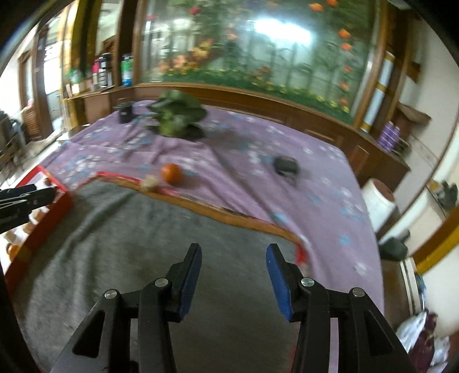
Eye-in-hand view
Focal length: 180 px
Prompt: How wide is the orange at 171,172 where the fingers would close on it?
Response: about 3.4 cm

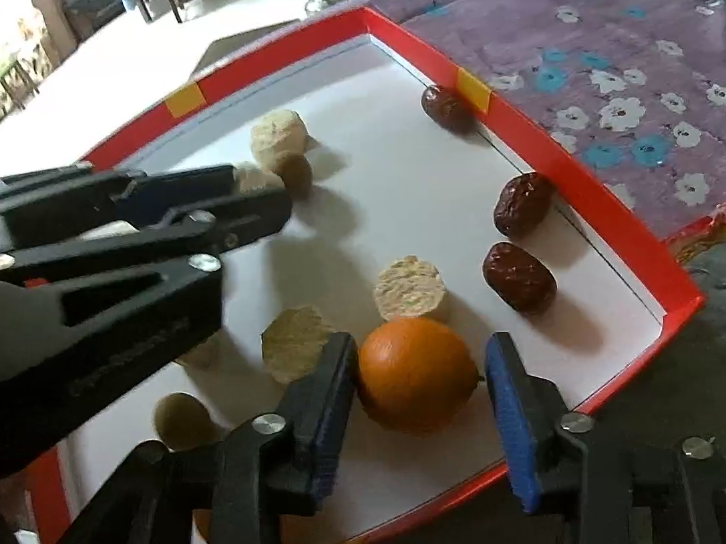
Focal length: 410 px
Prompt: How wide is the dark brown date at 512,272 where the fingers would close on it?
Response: about 1.7 cm

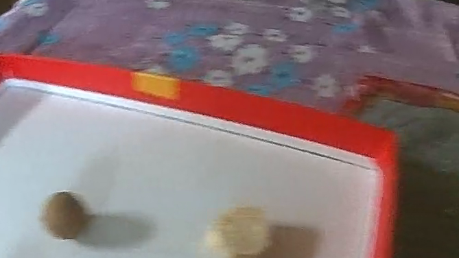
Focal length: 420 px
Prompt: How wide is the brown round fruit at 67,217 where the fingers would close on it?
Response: about 2.1 cm

